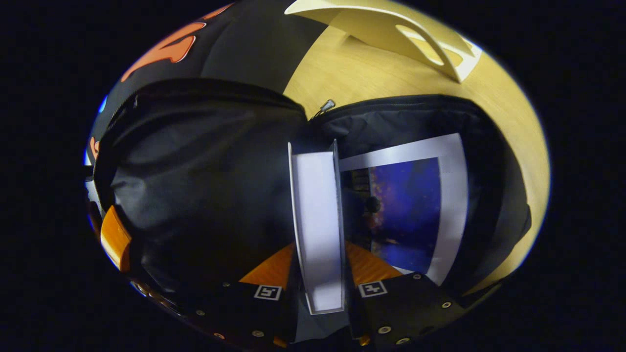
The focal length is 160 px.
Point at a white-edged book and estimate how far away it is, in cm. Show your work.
Pixel: (317, 220)
Opposite edges: (294, 229), (342, 226)
Size in pixels = √((342 − 294)² + (229 − 226)²) = 48 px
Real size ≈ 3.6 cm
Depth = focal length × real size / size in pixels = 160 × 3.6 / 48 = 12.0 cm
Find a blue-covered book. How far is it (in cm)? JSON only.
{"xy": [416, 205], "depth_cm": 12.1}
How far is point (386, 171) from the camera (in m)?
0.149
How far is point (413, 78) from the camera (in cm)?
12.9
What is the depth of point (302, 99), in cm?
37.0
